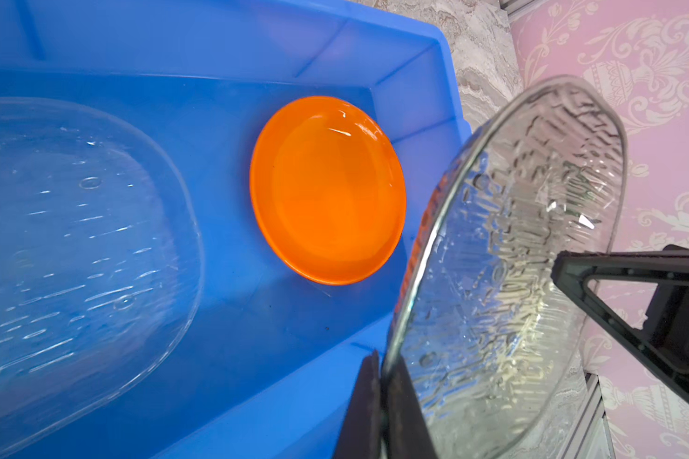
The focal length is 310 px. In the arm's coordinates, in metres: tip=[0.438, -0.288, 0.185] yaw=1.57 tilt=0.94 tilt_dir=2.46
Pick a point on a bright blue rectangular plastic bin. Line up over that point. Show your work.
Bright blue rectangular plastic bin: pixel (185, 44)
Spot straight below the gripper: (224, 313)
Error right in the image ~ -0.047 m
Error up in the image ~ 0.148 m
Image right, in the arm's axes = (cos(yaw), sin(yaw)) = (cos(1.57), sin(1.57)) = (0.001, 1.000)
Image up, in the arm's axes = (-sin(yaw), cos(yaw)) = (-1.000, 0.001)
Move = error right * image right + error up * image up = -0.047 * (0.001, 1.000) + 0.148 * (-1.000, 0.001) = (-0.148, -0.047) m
Target = tip + move = (0.438, -0.288) + (-0.148, -0.047) = (0.290, -0.335) m
Length of the move = sqrt((-0.148)**2 + (-0.047)**2) = 0.155 m
Already lined up (within 0.02 m)? 0.155 >= 0.02, so no
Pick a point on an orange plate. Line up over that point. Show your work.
Orange plate: pixel (325, 170)
Spot straight below the gripper: (224, 313)
Error right in the image ~ 0.067 m
Error up in the image ~ 0.104 m
Image right, in the arm's axes = (cos(yaw), sin(yaw)) = (cos(1.57), sin(1.57)) = (0.001, 1.000)
Image up, in the arm's axes = (-sin(yaw), cos(yaw)) = (-1.000, 0.001)
Move = error right * image right + error up * image up = 0.067 * (0.001, 1.000) + 0.104 * (-1.000, 0.001) = (-0.104, 0.067) m
Target = tip + move = (0.438, -0.288) + (-0.104, 0.067) = (0.334, -0.221) m
Length of the move = sqrt((-0.104)**2 + 0.067**2) = 0.124 m
Already lined up (within 0.02 m)? 0.124 >= 0.02, so no
